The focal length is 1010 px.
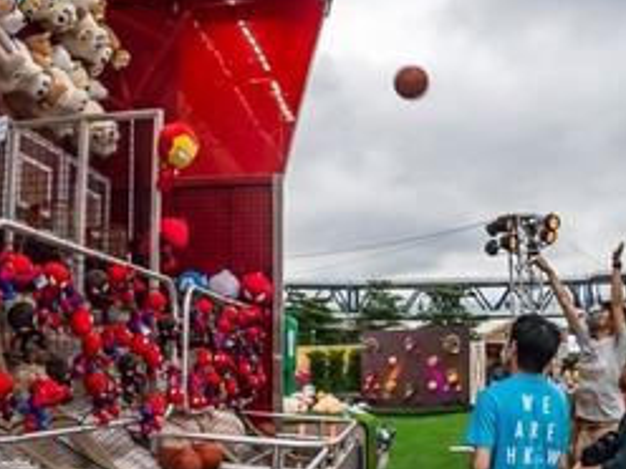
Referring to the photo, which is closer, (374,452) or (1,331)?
(1,331)

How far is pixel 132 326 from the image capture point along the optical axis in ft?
15.5

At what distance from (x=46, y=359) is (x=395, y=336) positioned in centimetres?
2307

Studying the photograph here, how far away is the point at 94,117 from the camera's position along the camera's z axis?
5528 mm

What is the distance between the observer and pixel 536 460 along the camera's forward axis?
13.4 ft

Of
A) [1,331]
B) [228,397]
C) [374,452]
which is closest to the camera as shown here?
[1,331]

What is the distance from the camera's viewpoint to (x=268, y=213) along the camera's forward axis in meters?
7.50

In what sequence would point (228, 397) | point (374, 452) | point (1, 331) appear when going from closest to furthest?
point (1, 331) → point (228, 397) → point (374, 452)

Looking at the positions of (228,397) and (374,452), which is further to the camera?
(374,452)

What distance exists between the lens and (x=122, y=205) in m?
7.60

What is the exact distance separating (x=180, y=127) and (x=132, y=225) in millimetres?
962

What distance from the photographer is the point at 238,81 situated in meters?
8.22

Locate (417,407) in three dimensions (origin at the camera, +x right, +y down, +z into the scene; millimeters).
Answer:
(2591, 4347, 25850)

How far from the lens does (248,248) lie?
749 cm

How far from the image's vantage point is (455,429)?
64.0 ft

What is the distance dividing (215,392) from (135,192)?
1951 mm

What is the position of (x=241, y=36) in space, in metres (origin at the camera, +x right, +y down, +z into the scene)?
(-0.58, -1.58, 8.06)

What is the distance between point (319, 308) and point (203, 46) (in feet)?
120

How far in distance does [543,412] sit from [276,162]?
4.47 metres

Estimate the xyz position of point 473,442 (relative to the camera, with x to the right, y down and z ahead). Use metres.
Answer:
(0.63, 0.83, 4.11)

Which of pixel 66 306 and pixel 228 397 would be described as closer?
pixel 66 306

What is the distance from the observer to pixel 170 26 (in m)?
7.75

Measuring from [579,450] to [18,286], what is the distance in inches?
155
